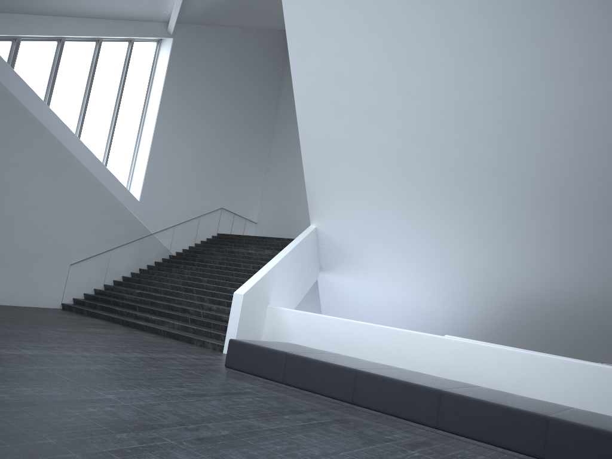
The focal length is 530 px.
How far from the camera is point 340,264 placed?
1728 cm

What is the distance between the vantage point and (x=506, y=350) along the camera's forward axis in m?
9.34

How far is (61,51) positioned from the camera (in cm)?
1483

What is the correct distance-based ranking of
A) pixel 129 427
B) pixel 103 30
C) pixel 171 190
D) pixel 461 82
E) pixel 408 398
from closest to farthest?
pixel 129 427, pixel 408 398, pixel 461 82, pixel 103 30, pixel 171 190

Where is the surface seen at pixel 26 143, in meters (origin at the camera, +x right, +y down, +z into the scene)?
(-7.13, -2.20, 13.53)

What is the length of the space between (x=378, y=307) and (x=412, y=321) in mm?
1322

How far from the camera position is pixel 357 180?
13.9 m

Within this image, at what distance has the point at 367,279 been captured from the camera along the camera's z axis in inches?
659

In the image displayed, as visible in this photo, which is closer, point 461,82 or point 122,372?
point 122,372

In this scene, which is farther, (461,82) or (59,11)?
(59,11)

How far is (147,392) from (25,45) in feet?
38.4

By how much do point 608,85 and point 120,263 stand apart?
47.0ft

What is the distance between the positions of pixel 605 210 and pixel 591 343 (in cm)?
387

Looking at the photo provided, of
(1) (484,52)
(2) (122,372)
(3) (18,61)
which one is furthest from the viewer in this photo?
(3) (18,61)

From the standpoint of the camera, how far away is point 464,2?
8947mm

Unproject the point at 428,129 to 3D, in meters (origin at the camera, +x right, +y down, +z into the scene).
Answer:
(2.60, -2.11, 11.22)

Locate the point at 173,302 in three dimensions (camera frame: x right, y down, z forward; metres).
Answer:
(-3.64, 1.99, 14.49)

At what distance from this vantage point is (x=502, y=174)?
10652mm

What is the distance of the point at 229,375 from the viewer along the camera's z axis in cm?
805

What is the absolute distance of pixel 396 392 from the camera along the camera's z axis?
20.9 ft

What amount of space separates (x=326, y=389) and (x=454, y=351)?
3.85 m

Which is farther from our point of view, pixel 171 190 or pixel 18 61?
pixel 171 190

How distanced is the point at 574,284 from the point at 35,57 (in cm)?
1446
